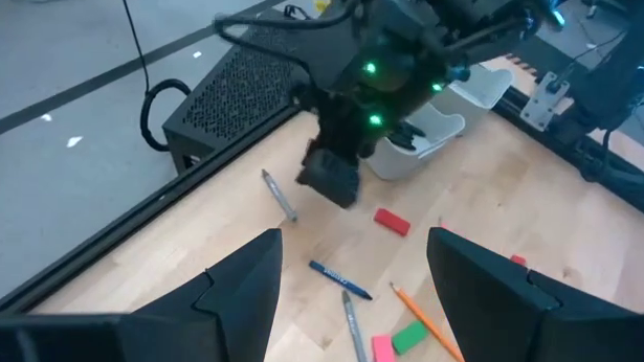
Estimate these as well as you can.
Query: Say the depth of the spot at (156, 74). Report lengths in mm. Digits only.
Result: 1657
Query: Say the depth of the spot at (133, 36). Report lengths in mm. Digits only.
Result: 1715
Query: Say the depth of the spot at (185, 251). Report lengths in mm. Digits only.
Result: 400
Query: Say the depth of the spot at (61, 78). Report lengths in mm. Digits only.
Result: 1516
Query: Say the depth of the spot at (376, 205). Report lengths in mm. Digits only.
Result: 485
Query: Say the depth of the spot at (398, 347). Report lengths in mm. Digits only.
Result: 385
